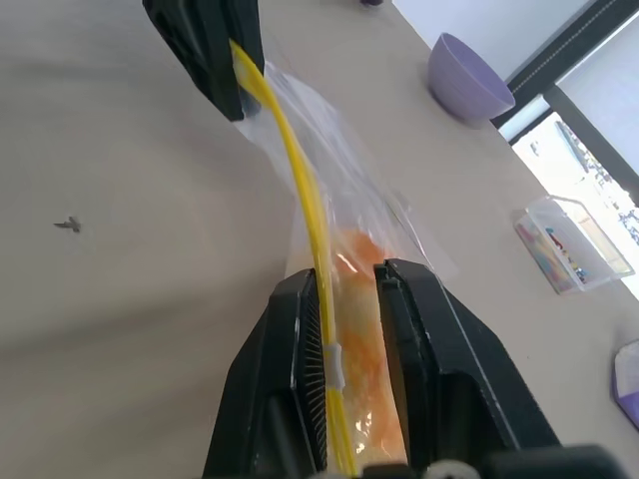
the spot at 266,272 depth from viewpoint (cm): 17.5
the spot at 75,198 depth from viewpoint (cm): 13.9
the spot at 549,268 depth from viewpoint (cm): 38.6
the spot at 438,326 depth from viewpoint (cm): 6.6
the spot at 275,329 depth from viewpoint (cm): 7.2
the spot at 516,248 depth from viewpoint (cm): 38.7
